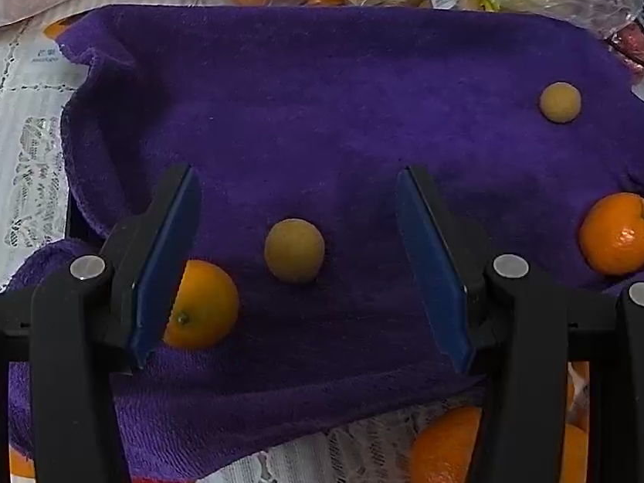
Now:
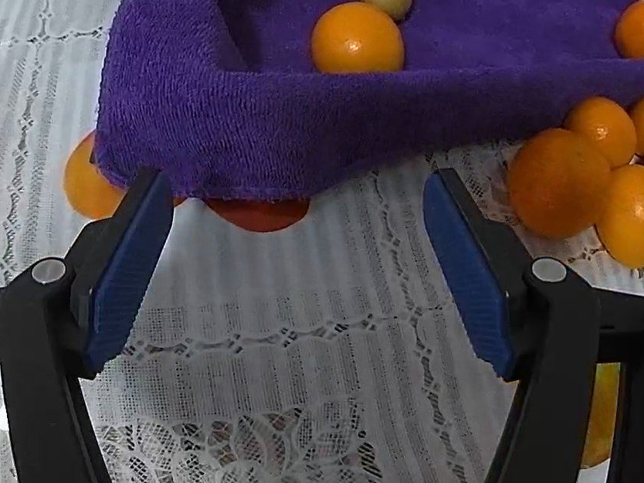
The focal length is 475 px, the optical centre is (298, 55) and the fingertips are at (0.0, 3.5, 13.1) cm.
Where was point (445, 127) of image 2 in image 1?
[341, 419]
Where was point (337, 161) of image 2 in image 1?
[225, 454]
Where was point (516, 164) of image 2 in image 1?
[421, 443]
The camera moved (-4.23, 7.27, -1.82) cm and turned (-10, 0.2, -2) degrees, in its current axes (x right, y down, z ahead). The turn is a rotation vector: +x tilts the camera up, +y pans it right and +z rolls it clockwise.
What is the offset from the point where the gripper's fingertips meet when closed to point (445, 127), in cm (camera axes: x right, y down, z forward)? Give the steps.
In image 1: (341, 419)
Lens distortion: too large to triangulate
Depth ≈ 15.7 cm
Right of the camera ≈ 5.1 cm
Down from the camera ≈ 2.5 cm
Offset = (right, down, depth) - fingertips = (5.1, 2.5, 15.7) - (0.0, 3.5, 13.1) = (5.1, -1.0, 2.6) cm
Between the fingers? no
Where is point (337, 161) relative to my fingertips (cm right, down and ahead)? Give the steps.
In image 1: (225, 454)
Lens distortion: too large to triangulate
Depth ≈ 14.5 cm
Right of the camera = (x - centre x) * depth / focal length = (337 - 298) * 14.5 / 475 = 1.2 cm
Down from the camera = (y - centre y) * depth / focal length = (161 - 55) * 14.5 / 475 = 3.2 cm
Offset = (right, down, depth) - fingertips = (1.2, 3.2, 14.5) - (0.0, 3.5, 13.1) = (1.2, -0.3, 1.4) cm
Between the fingers? maybe
